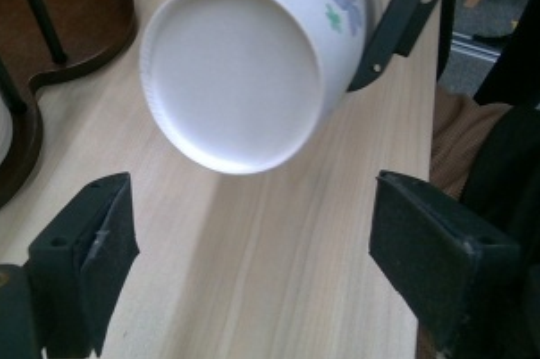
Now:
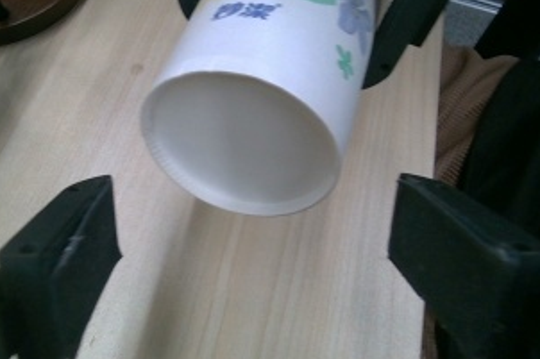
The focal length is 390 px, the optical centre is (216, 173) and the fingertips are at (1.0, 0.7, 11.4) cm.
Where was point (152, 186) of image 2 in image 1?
[180, 204]
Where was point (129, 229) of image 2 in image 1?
[159, 240]
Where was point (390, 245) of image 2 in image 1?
[371, 241]
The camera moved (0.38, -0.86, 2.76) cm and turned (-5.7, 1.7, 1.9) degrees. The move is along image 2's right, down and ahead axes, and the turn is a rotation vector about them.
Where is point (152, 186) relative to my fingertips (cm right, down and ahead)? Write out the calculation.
In image 1: (180, 204)
Lens distortion: small
With the camera's turn undone = (180, 204) rotated by (5.7, -1.7, -1.9) degrees = (169, 167)
Parallax in y = 167 - 186 = -19 px
Pixels from centre = 167 - 173 = -6 px
Depth = (focal length × move down - pixels from centre × move ahead) / parallax = (390 × (-0.86) - (-6) × 2.76) / (-19) = (-335.4 - (-16.56)) / (-19) = -318.84 / (-19) = 16.8 cm
Right of the camera = (x - centre x) × depth / focal length = (152 - 216) × 16.8 / 390 = -2.8 cm
Down from the camera = (y - centre y) × depth / focal length = (186 - 173) × 16.8 / 390 = 0.6 cm
From the fingertips = (right, down, depth) - fingertips = (-2.8, 0.6, 16.8) - (1.0, 0.7, 11.4) = (-3.8, -0.1, 5.4) cm
Would the fingertips close on that exact spot? no
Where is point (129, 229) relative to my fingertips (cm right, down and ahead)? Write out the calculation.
In image 1: (159, 240)
Lens distortion: small
With the camera's turn undone = (159, 240) rotated by (5.7, -1.7, -1.9) degrees = (149, 203)
Parallax in y = 203 - 229 = -26 px
Pixels from centre = 203 - 173 = 30 px
Depth = (focal length × move down - pixels from centre × move ahead) / parallax = (390 × (-0.86) - 30 × 2.76) / (-26) = (-335.4 - 82.8) / (-26) = -418.2 / (-26) = 16.1 cm
Right of the camera = (x - centre x) × depth / focal length = (129 - 216) × 16.1 / 390 = -3.6 cm
Down from the camera = (y - centre y) × depth / focal length = (229 - 173) × 16.1 / 390 = 2.3 cm
From the fingertips = (right, down, depth) - fingertips = (-3.6, 2.3, 16.1) - (1.0, 0.7, 11.4) = (-4.6, 1.6, 4.7) cm
Would the fingertips close on that exact spot? no
